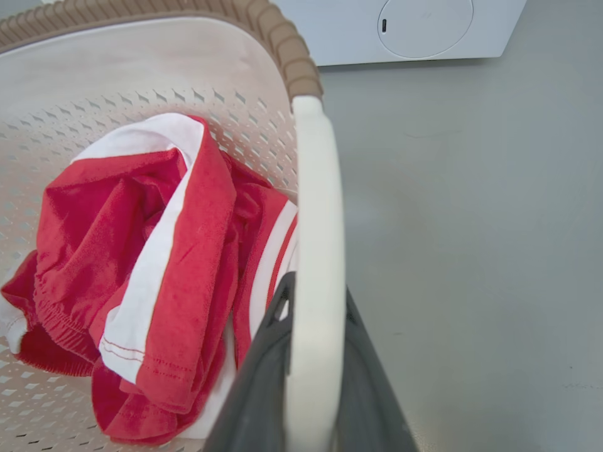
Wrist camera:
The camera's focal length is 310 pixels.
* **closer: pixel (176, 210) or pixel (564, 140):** pixel (176, 210)
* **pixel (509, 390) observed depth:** 304 millimetres
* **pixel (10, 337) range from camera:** 222 millimetres
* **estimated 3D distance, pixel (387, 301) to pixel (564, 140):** 288 millimetres
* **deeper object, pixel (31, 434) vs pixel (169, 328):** pixel (31, 434)
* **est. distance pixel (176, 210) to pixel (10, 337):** 176 millimetres
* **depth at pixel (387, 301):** 370 millimetres
